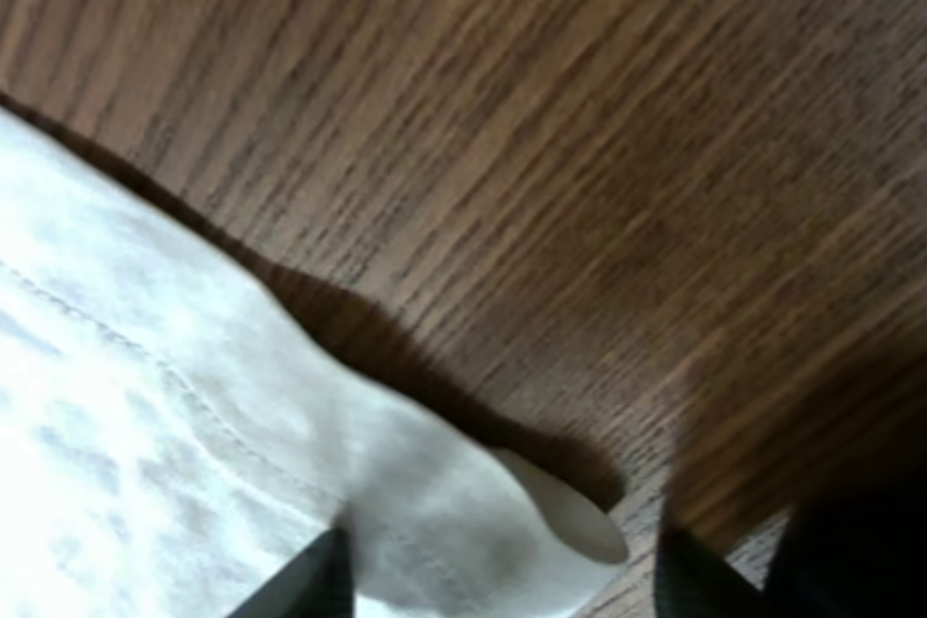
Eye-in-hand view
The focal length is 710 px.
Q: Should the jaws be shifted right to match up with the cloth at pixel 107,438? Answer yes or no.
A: No
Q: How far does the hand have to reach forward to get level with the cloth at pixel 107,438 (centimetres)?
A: 1.3
